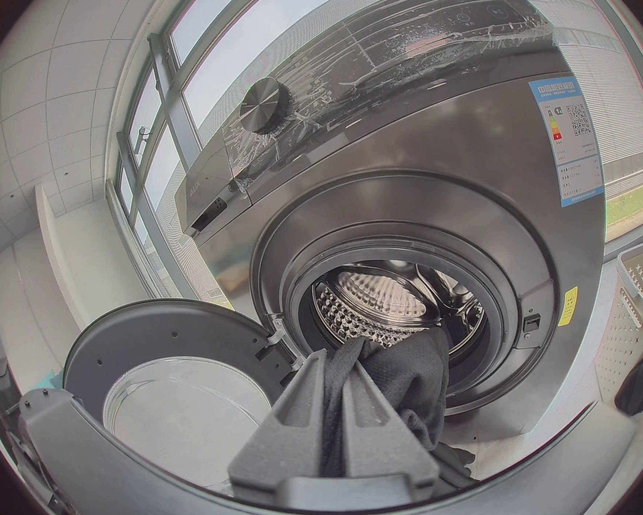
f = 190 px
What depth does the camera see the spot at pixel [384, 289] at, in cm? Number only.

52.8

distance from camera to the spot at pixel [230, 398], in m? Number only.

0.222

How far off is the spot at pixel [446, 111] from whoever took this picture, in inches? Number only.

4.2

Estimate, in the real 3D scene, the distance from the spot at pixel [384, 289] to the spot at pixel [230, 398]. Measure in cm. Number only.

44.9

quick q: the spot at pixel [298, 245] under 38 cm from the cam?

Yes.

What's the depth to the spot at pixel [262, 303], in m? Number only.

0.329

